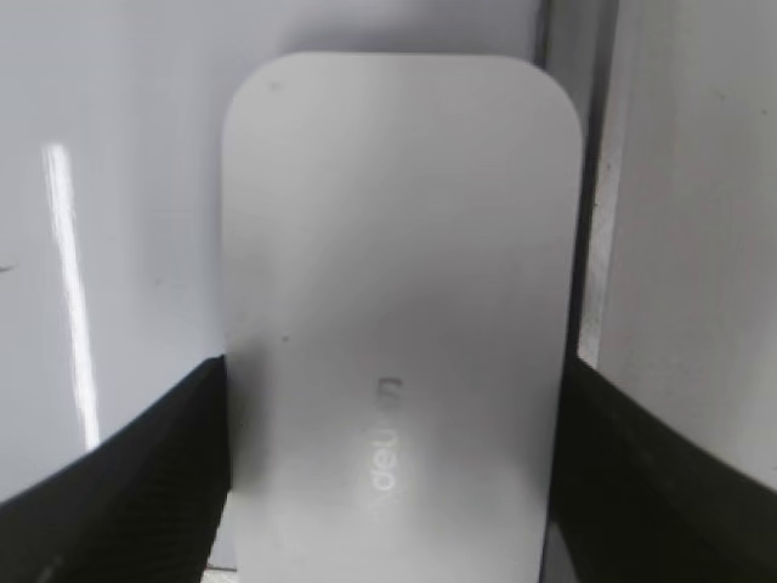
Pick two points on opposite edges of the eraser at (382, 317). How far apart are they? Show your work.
Actual size ≈ 5.9 cm
Opposite edges: (227, 317), (566, 317)
Size in the image = 566 - 227 = 339 px
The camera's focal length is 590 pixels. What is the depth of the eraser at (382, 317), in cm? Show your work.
Depth = focal length × actual size / size in the image = 590 × 5.9 / 339 = 10.3 cm
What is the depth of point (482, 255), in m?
0.101
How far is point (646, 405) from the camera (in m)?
0.146
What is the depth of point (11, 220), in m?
0.146
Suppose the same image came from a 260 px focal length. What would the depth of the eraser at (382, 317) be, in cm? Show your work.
Depth = focal length × actual size / size in the image = 260 × 5.9 / 339 = 4.5 cm
